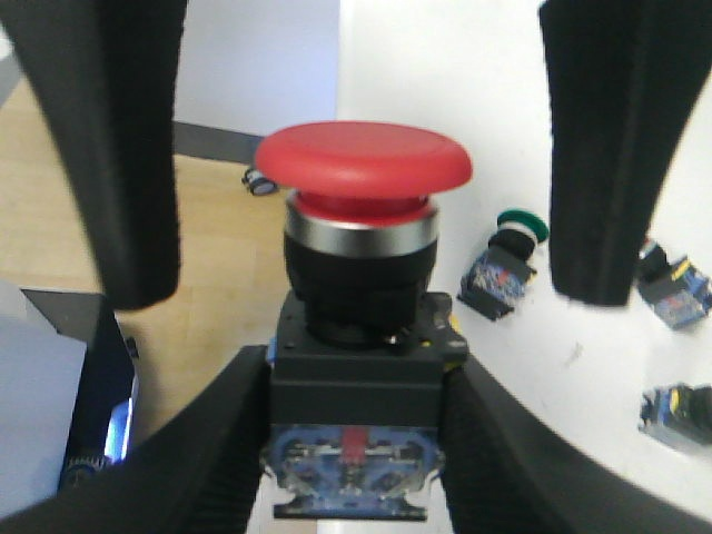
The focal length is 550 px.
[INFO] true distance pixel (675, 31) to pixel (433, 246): 5 centimetres
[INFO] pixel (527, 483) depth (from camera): 7 centimetres
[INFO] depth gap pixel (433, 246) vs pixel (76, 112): 2 centimetres
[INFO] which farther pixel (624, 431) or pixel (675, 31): Pixel (624, 431)
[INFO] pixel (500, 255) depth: 38 centimetres
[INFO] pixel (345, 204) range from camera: 10 centimetres
